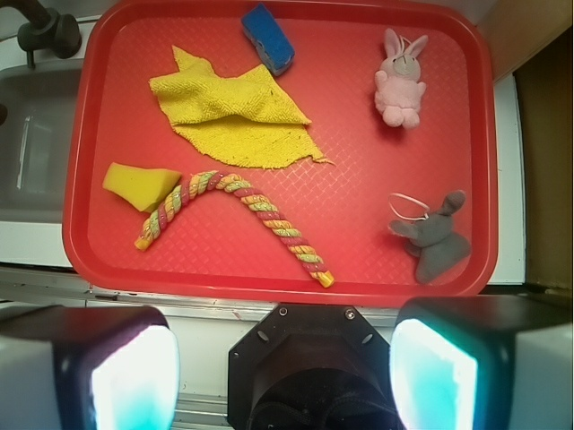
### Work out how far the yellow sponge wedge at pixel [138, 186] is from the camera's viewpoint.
About 27.8 centimeters

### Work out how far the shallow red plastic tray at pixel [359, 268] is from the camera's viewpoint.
About 27.9 centimeters

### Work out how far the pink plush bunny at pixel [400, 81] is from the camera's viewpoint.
About 25.8 centimeters

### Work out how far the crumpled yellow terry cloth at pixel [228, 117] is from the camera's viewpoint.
About 28.9 centimeters

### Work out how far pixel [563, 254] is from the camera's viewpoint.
About 23.3 centimeters

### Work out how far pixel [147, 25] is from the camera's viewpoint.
About 31.6 centimeters

